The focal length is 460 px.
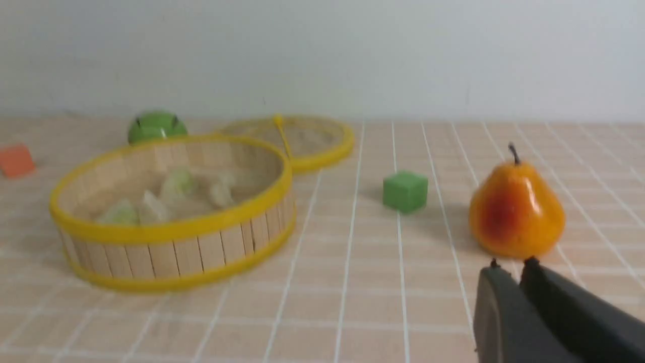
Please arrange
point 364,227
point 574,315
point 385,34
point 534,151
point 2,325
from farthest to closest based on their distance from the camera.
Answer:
point 385,34 → point 534,151 → point 364,227 → point 2,325 → point 574,315

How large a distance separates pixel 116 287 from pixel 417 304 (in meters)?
0.25

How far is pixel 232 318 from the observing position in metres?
0.35

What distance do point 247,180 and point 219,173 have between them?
0.04 meters

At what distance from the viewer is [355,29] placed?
72.2 cm

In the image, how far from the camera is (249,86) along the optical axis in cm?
79.3

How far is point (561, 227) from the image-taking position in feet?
1.29

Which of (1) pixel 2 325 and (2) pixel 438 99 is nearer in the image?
(1) pixel 2 325

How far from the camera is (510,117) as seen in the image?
75.7 centimetres

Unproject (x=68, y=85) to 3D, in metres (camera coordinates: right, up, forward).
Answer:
(-0.482, 0.191, 0.842)

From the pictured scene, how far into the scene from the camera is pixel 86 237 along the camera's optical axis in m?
0.37

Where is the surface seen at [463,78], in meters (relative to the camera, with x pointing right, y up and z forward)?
(0.212, 0.179, 0.739)

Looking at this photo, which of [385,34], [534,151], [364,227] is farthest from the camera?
[385,34]

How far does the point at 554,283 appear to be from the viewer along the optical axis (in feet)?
0.32

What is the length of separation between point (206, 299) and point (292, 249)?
95 mm

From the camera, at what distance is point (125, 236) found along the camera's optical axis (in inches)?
14.19

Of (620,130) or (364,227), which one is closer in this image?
(364,227)

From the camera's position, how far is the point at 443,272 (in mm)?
398

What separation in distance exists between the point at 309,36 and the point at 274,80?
0.10m

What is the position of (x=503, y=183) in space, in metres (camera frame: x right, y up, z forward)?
(0.145, 0.006, 0.387)

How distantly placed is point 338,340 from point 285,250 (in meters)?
0.13

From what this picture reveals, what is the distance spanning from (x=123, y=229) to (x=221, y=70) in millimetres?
487

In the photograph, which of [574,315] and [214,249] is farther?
[214,249]
